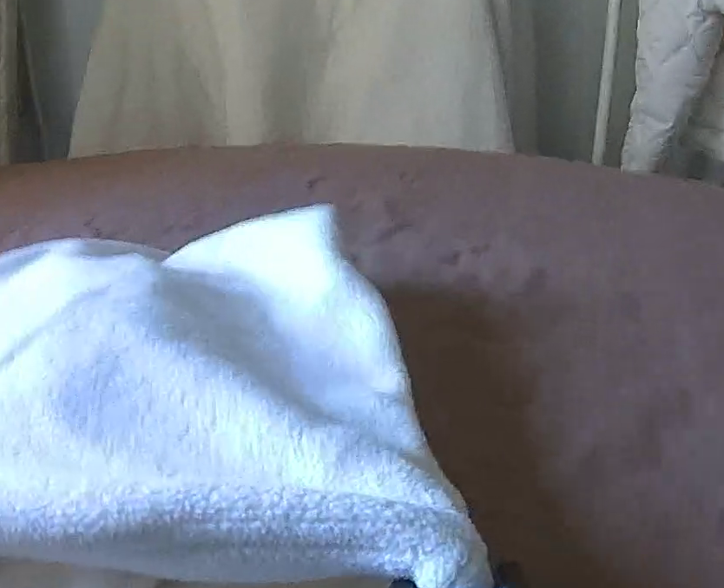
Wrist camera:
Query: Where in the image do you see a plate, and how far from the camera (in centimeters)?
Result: I'd need a view that shows the plate, and this one doesn't.
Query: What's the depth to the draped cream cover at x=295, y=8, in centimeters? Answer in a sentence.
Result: I'd say 95.5 cm.
